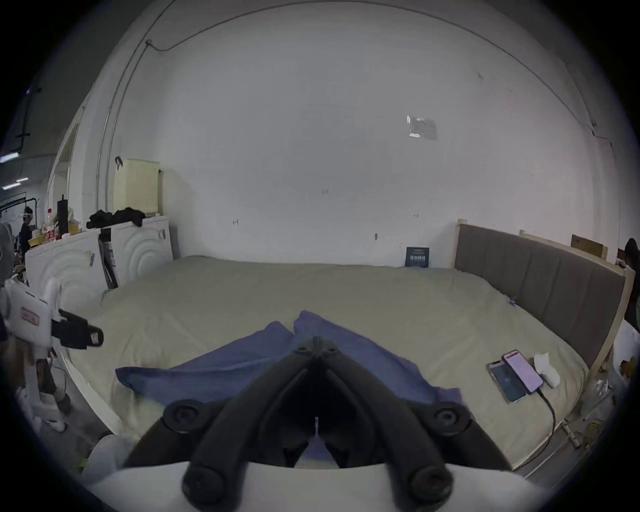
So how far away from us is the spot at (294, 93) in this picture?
The range from the camera to the spot at (294, 93) is 1.014 meters.
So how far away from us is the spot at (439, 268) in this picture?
The range from the camera to the spot at (439, 268) is 1.115 meters.
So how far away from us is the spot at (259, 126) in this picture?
The range from the camera to the spot at (259, 126) is 1.095 meters.
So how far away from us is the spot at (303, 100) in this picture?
The range from the camera to the spot at (303, 100) is 1.024 meters.
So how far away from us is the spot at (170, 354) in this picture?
The range from the camera to the spot at (170, 354) is 0.353 meters.
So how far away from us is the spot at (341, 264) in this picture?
The range from the camera to the spot at (341, 264) is 1.200 meters.
